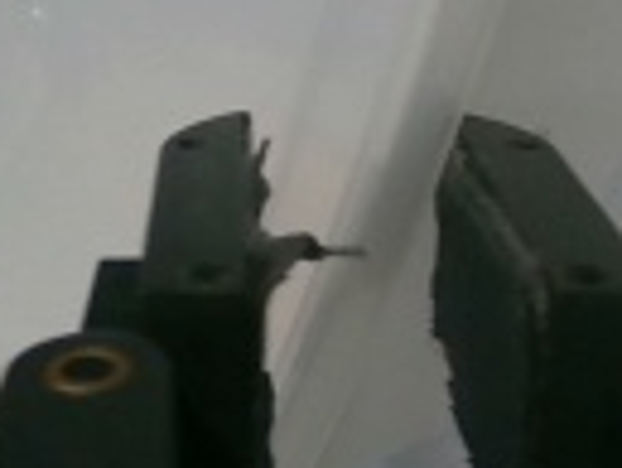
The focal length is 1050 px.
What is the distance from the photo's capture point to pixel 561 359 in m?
0.073

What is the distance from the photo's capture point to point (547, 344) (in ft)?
0.238

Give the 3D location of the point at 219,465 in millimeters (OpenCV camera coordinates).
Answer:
(-7, 16, 75)

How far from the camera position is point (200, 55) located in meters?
0.126

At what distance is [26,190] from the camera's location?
0.519 feet

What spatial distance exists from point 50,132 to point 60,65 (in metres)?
0.010

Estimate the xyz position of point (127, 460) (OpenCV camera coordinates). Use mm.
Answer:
(-10, 13, 60)

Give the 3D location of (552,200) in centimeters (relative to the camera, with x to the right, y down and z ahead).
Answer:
(1.9, -0.3, 8.6)

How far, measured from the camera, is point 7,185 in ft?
0.527

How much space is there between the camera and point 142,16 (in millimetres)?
135

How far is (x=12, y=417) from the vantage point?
2.52 inches

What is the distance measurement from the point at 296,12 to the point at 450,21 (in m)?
0.020

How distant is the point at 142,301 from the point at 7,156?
0.095 meters

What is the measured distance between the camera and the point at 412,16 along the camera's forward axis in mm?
97

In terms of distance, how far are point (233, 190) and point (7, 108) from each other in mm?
83

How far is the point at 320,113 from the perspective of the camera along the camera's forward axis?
0.107 metres
